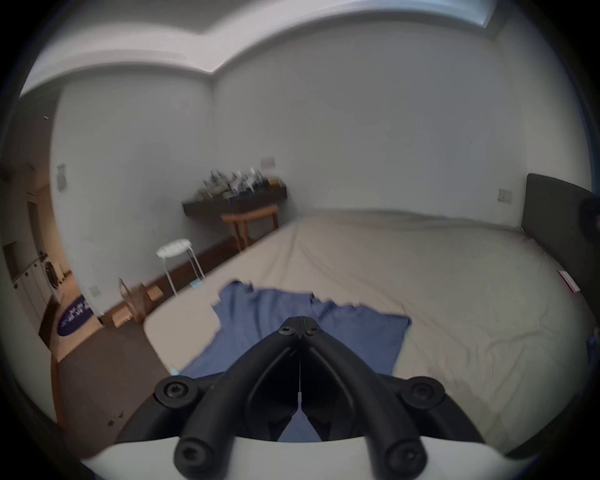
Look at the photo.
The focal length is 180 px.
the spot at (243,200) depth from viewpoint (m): 1.22
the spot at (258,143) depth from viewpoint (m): 1.60
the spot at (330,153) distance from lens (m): 1.35
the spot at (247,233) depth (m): 1.18
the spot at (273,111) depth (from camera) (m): 1.39
